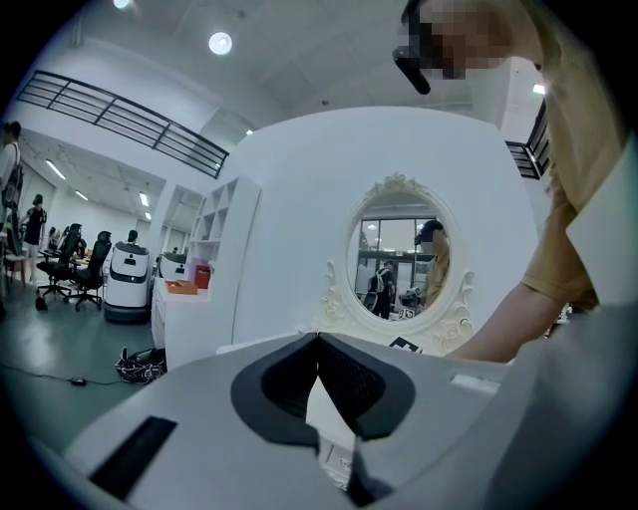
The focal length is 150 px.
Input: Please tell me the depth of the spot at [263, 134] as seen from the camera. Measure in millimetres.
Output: Its depth is about 1952 mm.
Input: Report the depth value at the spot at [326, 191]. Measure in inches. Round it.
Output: Maybe 38 in.
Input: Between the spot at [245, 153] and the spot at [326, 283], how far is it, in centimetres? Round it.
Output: Best guess: 268 cm.
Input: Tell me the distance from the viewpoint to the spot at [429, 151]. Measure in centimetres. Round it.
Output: It's about 62 cm away.
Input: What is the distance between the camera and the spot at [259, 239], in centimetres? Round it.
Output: It's about 125 cm away.
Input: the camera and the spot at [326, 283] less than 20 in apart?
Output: No
